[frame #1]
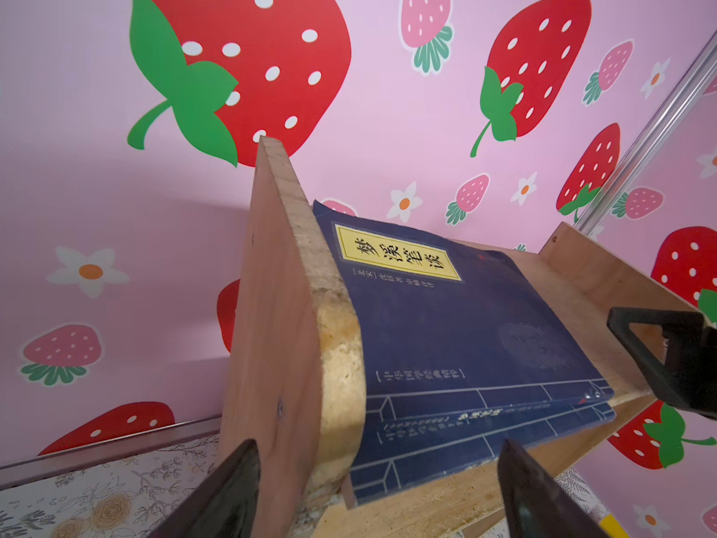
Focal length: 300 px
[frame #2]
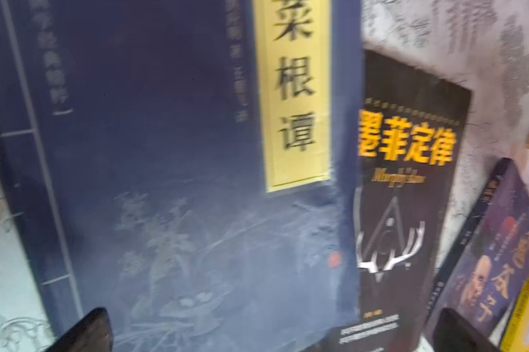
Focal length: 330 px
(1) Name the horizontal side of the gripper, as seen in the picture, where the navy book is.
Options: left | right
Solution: left
